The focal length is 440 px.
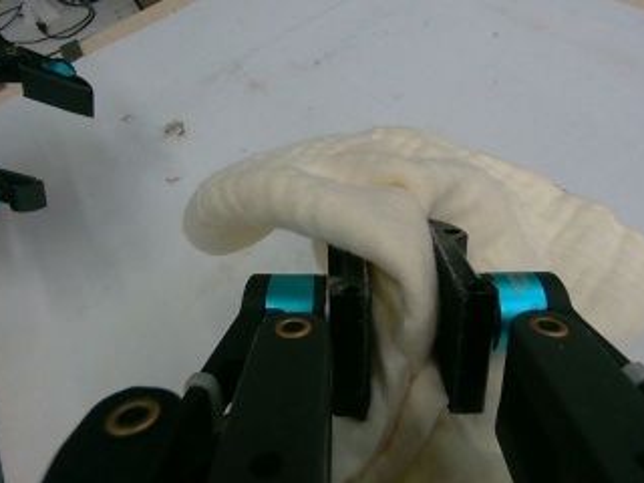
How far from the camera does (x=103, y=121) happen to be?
1.216 feet

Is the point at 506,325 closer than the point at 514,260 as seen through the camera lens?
Yes

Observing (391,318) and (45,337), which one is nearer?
(391,318)

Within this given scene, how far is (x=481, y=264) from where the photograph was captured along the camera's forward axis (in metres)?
0.12

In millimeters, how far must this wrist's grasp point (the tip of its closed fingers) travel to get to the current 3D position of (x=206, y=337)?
153

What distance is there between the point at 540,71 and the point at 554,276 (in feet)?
0.91

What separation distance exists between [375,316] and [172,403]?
0.05 metres

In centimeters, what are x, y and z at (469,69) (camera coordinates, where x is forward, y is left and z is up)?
(31.7, -11.0, 12.8)

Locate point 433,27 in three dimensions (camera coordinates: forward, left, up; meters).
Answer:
(0.357, -0.093, 0.178)

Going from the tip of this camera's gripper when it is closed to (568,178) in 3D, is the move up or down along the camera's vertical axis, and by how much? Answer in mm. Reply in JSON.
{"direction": "up", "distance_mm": 43}

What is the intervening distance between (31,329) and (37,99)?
139 millimetres

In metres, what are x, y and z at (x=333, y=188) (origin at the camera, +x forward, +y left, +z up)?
(0.108, -0.003, 0.013)

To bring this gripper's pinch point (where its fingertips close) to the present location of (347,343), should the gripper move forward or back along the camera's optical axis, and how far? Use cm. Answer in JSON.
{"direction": "back", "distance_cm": 3.2}

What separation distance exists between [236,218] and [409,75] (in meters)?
0.25

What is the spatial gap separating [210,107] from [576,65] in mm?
275

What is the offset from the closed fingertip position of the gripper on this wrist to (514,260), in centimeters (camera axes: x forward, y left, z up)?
(1.1, -4.0, 0.1)

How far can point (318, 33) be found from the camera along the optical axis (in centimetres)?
38.5

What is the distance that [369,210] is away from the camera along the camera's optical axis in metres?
0.10

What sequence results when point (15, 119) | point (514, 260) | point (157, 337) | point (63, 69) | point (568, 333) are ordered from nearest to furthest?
point (568, 333), point (514, 260), point (157, 337), point (63, 69), point (15, 119)

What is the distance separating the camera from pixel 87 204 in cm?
31.7

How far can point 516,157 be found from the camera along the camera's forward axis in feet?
0.86

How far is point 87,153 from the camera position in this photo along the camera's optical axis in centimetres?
35.0

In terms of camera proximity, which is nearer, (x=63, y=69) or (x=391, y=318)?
(x=391, y=318)

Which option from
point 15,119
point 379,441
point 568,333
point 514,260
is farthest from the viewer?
point 15,119

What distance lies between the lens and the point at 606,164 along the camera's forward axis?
0.805 ft

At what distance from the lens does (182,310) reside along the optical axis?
0.25 m

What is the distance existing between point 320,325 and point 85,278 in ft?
0.84
